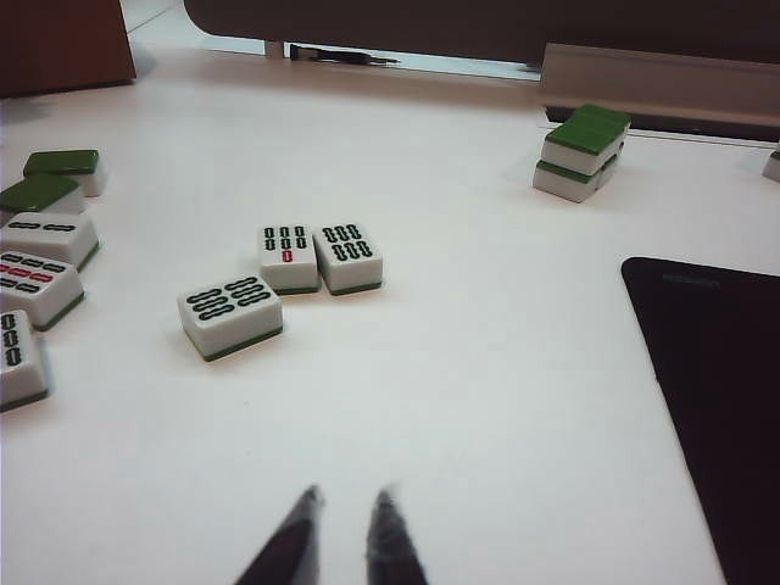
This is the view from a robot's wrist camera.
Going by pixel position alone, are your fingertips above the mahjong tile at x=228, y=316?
No.
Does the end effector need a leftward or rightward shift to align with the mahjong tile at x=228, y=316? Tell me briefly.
Left, I think.
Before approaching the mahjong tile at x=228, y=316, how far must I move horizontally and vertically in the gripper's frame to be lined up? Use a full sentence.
Move the gripper 7.7 cm to the left and 6.2 cm down.
